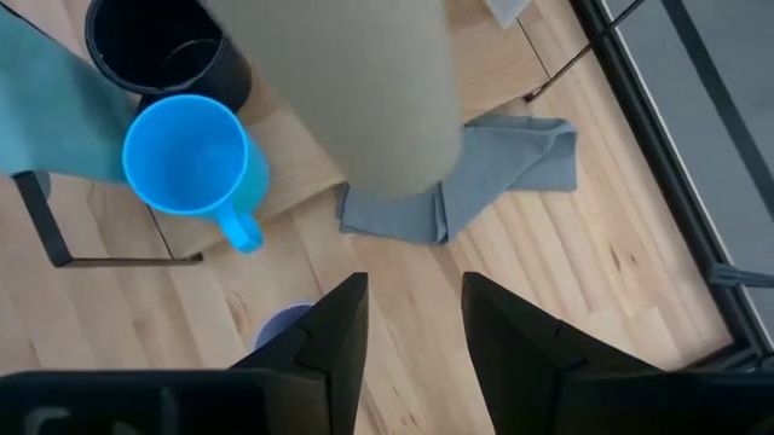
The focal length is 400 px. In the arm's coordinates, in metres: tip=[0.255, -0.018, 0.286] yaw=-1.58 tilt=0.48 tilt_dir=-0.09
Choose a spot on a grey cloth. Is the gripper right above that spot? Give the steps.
Grey cloth: pixel (517, 157)
Where the gripper would land: (381, 273)
Error right in the image: about 0.141 m
Error up in the image: about 0.121 m
Image right, in the arm's axes = (cos(yaw), sin(yaw)) = (cos(-1.58), sin(-1.58)) = (-0.009, -1.000)
Image up, in the arm's axes = (-sin(yaw), cos(yaw)) = (1.000, -0.009)
Move = error right * image right + error up * image up = 0.141 * (-0.009, -1.000) + 0.121 * (1.000, -0.009) = (0.120, -0.142) m
New position = tip + move = (0.255, -0.018) + (0.120, -0.142) = (0.375, -0.160) m
Distance to move = sqrt(0.120^2 + (-0.142)^2) = 0.186 m
Lined up (within 0.02 m)? 0.186 >= 0.02, so no
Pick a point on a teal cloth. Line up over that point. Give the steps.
Teal cloth: pixel (65, 109)
Where the gripper would land: (381, 273)
Error right in the image: about -0.220 m
Error up in the image: about 0.111 m
Image right, in the arm's axes = (cos(yaw), sin(yaw)) = (cos(-1.58), sin(-1.58)) = (-0.009, -1.000)
Image up, in the arm's axes = (-sin(yaw), cos(yaw)) = (1.000, -0.009)
Move = error right * image right + error up * image up = -0.220 * (-0.009, -1.000) + 0.111 * (1.000, -0.009) = (0.113, 0.219) m
New position = tip + move = (0.255, -0.018) + (0.113, 0.219) = (0.368, 0.201) m
Distance to move = sqrt(0.113^2 + 0.219^2) = 0.246 m
Lined up before moving (within 0.02 m)? 0.246 >= 0.02, so no
